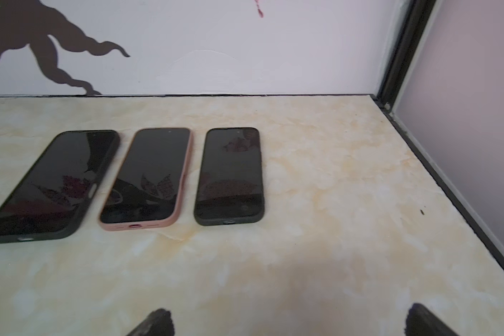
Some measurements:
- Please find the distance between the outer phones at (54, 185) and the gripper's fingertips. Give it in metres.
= 0.300
